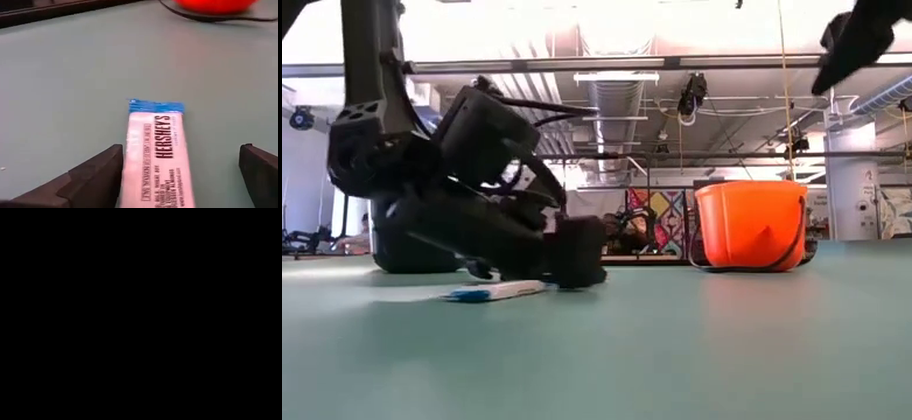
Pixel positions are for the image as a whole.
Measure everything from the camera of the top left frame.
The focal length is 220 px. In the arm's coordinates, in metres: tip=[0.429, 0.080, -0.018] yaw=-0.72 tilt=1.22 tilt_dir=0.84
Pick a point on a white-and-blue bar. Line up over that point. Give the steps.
White-and-blue bar: at (159, 168)
Spot straight below the gripper: (182, 153)
Gap right in the picture: about -0.011 m
Gap up in the picture: about -0.013 m
Picture right, in the arm's axes = (cos(yaw), sin(yaw)) = (cos(-0.72), sin(-0.72)) = (0.752, -0.659)
Picture up, in the arm's axes = (-sin(yaw), cos(yaw)) = (0.659, 0.752)
Move = gap right * picture right + gap up * picture up = -0.011 * (0.752, -0.659) + (-0.013) * (0.659, 0.752) = (-0.017, -0.003) m
Target = tip + move = (0.429, 0.080) + (-0.017, -0.003) = (0.412, 0.077) m
Distance to move = sqrt((-0.017)^2 + (-0.003)^2) = 0.017 m
Already lined up (within 0.02 m)? 0.017 < 0.02, so yes
